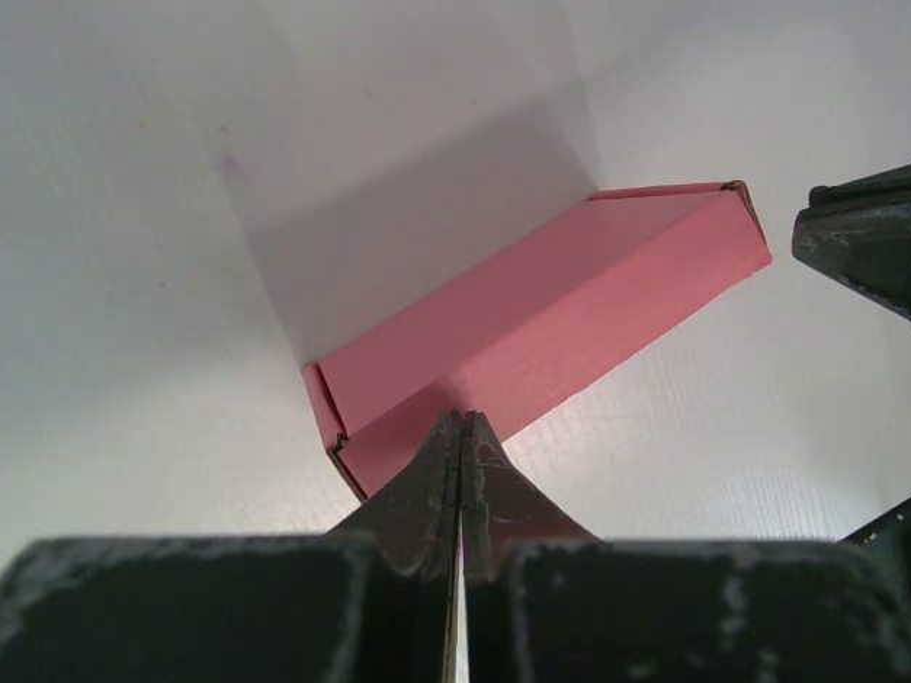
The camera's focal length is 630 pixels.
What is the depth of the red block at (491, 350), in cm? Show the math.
Real size ≈ 12.3 cm
Opposite edges: (328, 448), (747, 199)
Apparent size = √((747 - 328)² + (448 - 199)²) = 487 px
Distance from the camera = focal length · real size / apparent size = 630 · 12.3 / 487 = 15.9 cm
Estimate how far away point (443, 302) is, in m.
0.204
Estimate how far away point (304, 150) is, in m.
0.206
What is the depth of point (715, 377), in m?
0.268
